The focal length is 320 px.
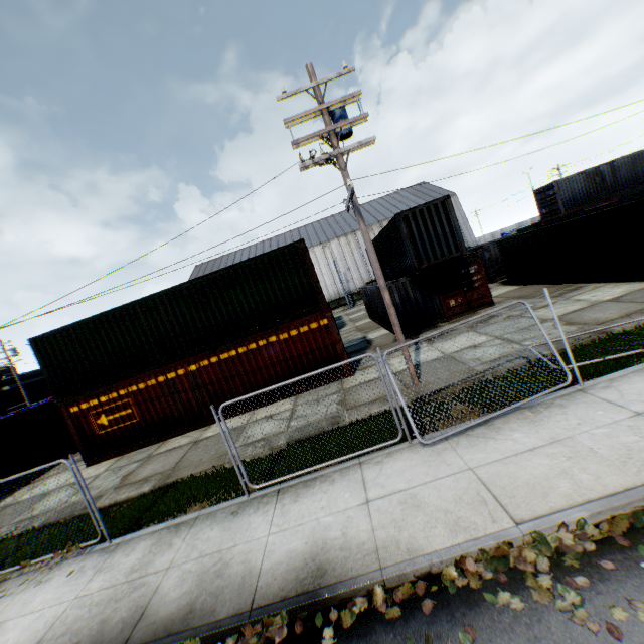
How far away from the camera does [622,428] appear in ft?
17.2

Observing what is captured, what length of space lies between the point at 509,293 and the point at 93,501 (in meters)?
20.5

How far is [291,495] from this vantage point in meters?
6.63

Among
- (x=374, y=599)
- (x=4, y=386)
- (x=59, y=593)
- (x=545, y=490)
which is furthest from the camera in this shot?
(x=4, y=386)

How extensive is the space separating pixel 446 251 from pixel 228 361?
36.6 ft

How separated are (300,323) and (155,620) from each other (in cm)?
973

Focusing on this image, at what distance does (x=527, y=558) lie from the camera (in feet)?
12.9

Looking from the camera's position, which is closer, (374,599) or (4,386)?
(374,599)

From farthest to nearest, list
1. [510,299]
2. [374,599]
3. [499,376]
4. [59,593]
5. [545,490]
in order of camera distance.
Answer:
[510,299] → [499,376] → [59,593] → [545,490] → [374,599]

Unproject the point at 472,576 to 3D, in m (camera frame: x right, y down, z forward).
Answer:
(1.86, 3.14, 3.98)

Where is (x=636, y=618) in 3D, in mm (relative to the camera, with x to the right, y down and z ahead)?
(2991, 2818, 3062)

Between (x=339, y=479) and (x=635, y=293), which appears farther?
(x=635, y=293)

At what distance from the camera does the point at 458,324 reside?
23.5ft

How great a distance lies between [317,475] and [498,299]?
15.7 meters

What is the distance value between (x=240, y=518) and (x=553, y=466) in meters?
5.68

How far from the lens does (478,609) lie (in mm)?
3602

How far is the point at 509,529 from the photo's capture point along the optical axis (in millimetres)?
4184

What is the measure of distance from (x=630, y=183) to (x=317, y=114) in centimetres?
3215

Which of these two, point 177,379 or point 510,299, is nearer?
point 177,379

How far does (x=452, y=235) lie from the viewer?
15.2 m

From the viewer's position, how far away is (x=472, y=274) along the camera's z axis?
1691 centimetres

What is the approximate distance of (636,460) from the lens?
14.9ft

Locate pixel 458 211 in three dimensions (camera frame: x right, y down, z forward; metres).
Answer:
(21.75, -17.58, 51.38)
